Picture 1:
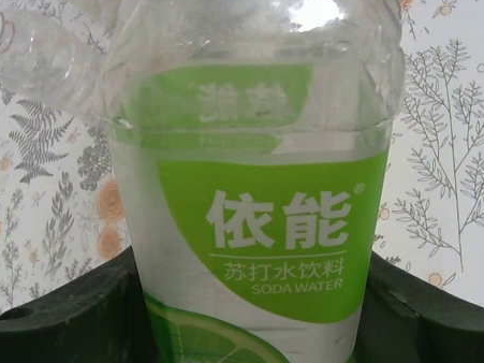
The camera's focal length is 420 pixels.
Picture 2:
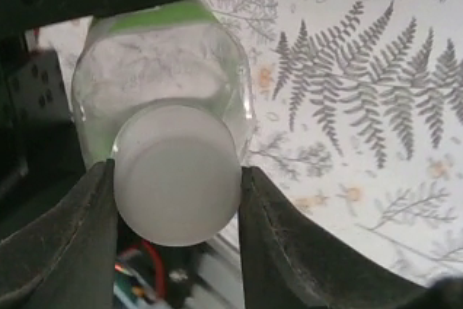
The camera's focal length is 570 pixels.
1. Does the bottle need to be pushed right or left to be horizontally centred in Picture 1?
right
